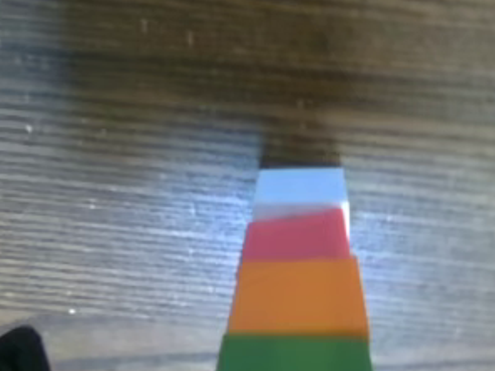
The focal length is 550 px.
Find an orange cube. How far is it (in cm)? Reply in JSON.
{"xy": [298, 298], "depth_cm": 10.6}
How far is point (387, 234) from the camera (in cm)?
17.6
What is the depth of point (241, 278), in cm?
11.3
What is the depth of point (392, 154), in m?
0.166
